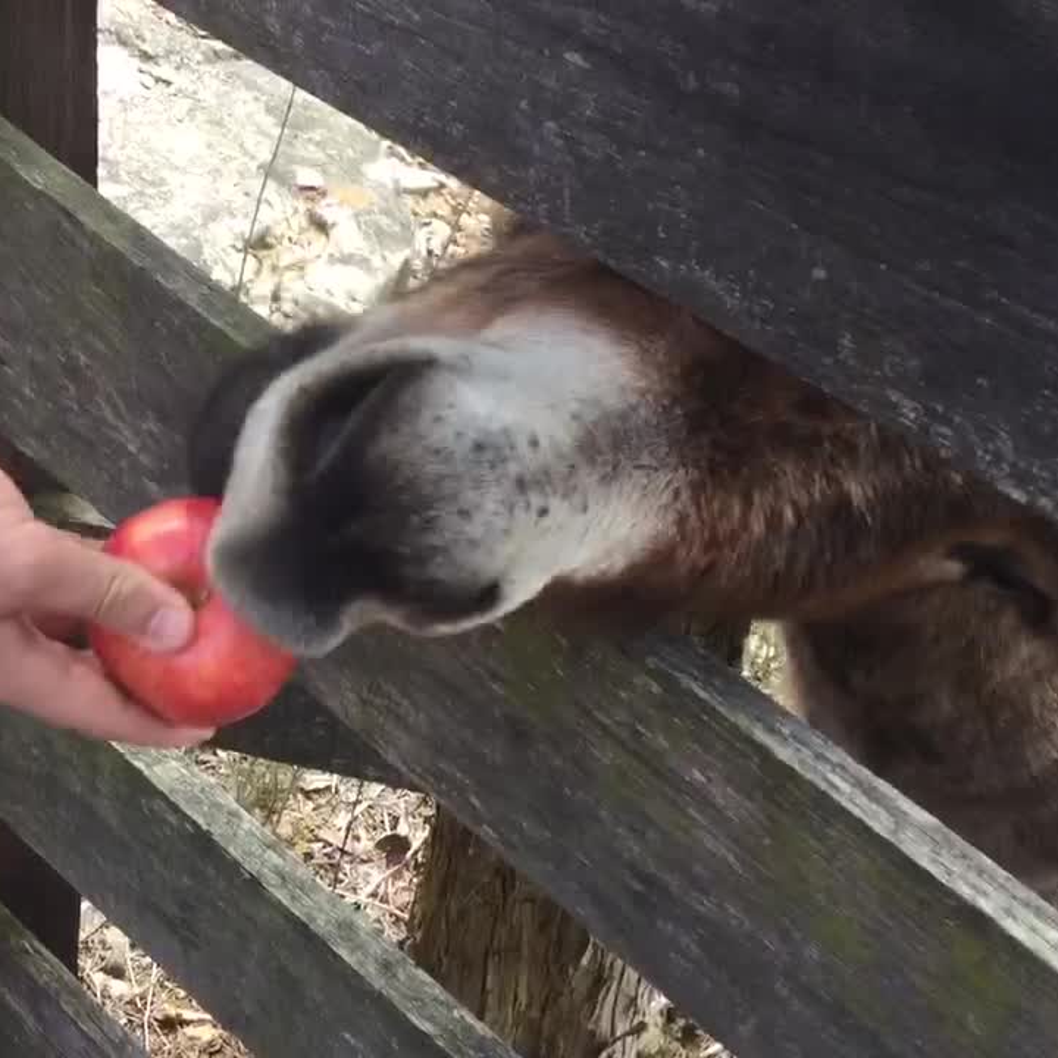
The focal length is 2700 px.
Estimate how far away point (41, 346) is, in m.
1.072
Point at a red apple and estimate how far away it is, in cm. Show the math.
Position in the image: (216, 641)
Endpoints: (149, 507), (222, 725)
Span in the image = sqrt((222 - 149)^2 + (725 - 507)^2) = 230 px
Real span ≈ 7.5 cm
Depth = focal length * real span / span in the image = 2700 * 7.5 / 230 = 88.0 cm
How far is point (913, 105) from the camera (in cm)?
74.8
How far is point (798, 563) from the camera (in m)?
0.920
